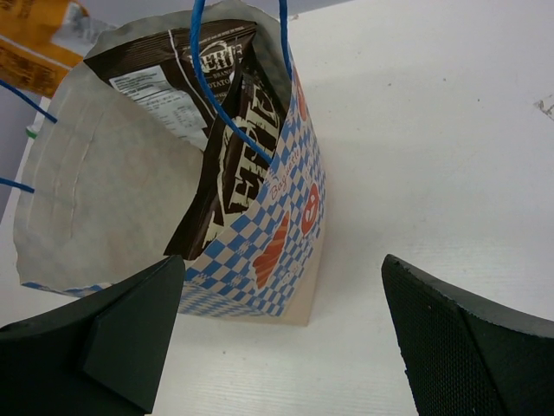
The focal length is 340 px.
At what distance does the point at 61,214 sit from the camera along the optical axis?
326 mm

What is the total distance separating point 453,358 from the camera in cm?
8.6

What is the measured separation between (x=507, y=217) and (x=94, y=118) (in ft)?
1.597

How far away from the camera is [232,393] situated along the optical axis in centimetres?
45.2

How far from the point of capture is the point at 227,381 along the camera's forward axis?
1.506 feet

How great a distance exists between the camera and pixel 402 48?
526 millimetres

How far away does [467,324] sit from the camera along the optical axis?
78 millimetres

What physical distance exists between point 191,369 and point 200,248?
0.313 m

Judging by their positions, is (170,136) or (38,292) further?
(38,292)

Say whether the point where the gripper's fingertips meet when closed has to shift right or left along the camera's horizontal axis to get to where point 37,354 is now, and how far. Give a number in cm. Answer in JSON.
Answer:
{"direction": "left", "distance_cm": 4.3}

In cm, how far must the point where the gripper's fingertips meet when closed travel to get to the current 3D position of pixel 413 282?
5.8

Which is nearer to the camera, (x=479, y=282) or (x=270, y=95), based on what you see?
(x=270, y=95)

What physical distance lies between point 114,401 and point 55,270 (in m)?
0.260

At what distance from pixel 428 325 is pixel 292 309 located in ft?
0.961

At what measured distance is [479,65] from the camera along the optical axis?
1.561 feet

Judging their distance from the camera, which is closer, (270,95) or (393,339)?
(270,95)

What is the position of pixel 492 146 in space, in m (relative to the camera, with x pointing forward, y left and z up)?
(0.437, -0.270, 0.086)

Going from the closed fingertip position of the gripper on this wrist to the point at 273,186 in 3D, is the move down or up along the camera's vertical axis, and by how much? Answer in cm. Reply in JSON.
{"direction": "up", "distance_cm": 3.6}

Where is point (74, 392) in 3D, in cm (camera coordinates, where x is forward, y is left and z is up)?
(7.1, 4.5, -3.8)

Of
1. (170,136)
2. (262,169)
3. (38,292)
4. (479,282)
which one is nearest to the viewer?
(262,169)

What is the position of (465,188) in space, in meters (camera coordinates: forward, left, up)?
(0.433, -0.232, 0.032)

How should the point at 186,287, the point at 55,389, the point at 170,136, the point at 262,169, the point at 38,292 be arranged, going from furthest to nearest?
1. the point at 38,292
2. the point at 170,136
3. the point at 262,169
4. the point at 186,287
5. the point at 55,389

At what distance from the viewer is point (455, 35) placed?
0.502 m

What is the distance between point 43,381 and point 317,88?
556mm

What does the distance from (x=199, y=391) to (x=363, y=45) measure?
58.2 cm

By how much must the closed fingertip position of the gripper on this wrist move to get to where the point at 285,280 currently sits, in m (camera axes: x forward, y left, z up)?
(0.183, -0.003, -0.047)

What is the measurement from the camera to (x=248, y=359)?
0.460 metres
